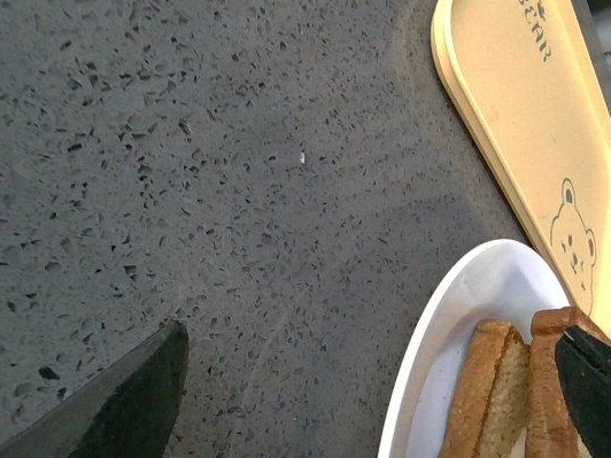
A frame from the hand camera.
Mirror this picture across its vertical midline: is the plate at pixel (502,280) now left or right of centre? left
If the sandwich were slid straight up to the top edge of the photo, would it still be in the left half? no
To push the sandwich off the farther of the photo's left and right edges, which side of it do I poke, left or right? right
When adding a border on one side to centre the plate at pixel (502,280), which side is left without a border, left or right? left
